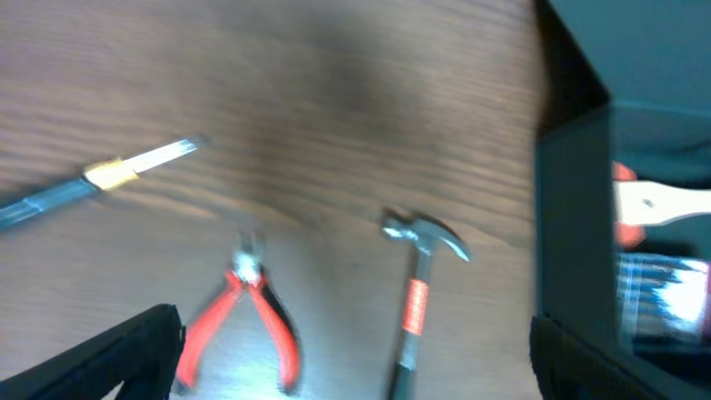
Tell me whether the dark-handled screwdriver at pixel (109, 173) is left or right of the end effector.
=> Left
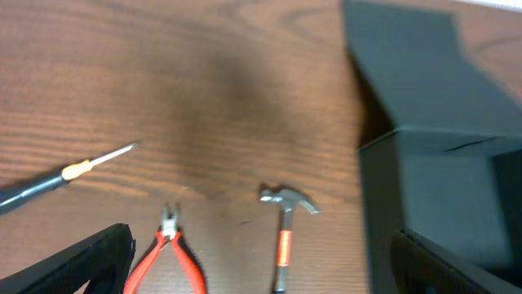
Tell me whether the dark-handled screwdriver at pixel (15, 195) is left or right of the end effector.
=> Left
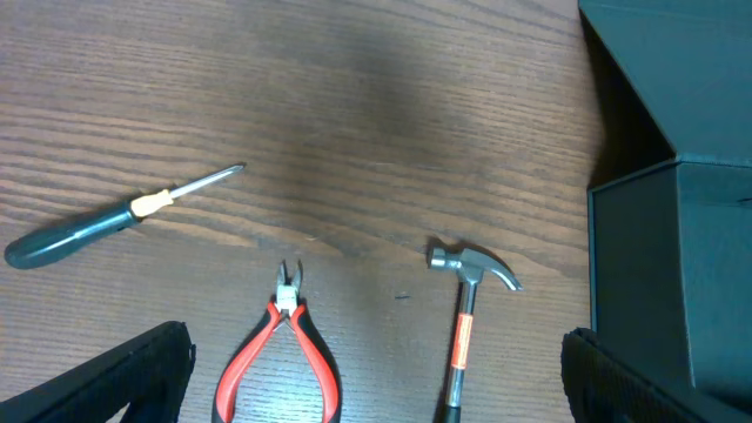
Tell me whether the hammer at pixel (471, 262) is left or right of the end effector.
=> Right
